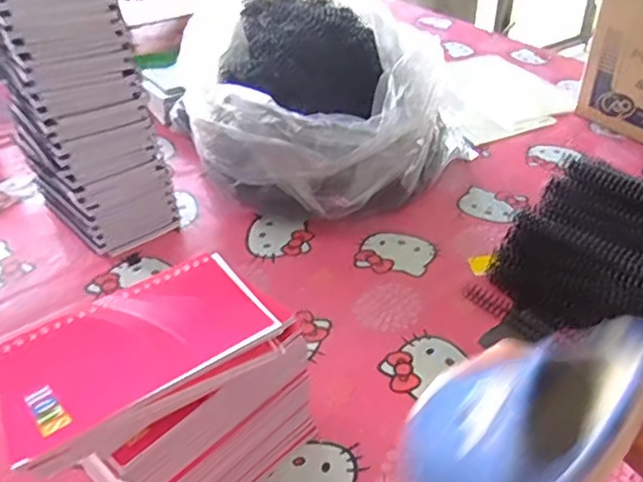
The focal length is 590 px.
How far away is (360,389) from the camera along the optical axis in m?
0.489

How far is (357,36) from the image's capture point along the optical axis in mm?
667

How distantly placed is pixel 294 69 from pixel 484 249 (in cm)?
28.4

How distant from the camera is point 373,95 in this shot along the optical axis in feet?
2.080

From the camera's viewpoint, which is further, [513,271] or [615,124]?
[615,124]

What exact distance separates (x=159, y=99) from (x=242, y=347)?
614 millimetres

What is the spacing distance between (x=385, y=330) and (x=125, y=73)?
1.103ft

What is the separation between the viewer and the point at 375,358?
516 millimetres

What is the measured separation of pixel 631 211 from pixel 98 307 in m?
0.485

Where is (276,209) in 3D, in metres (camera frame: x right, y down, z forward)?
(-0.048, -0.036, 0.677)

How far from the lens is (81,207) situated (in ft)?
1.984

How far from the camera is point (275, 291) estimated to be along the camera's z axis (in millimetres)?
587

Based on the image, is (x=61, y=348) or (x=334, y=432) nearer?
(x=61, y=348)

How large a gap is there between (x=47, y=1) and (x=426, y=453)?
1.560 ft

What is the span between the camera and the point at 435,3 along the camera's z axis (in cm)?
213.3

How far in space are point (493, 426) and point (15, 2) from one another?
0.492 m

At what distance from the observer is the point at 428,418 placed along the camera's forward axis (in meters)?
0.256

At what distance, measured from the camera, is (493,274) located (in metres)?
0.569

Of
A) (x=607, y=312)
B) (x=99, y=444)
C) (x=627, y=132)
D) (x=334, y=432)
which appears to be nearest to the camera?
(x=99, y=444)

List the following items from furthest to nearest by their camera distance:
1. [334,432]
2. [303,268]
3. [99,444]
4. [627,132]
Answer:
[627,132] → [303,268] → [334,432] → [99,444]

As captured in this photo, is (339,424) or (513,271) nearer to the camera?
(339,424)

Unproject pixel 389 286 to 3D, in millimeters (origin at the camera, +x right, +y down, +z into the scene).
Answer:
(69, 46, 586)

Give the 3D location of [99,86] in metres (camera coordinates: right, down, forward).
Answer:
(-0.198, -0.140, 0.562)
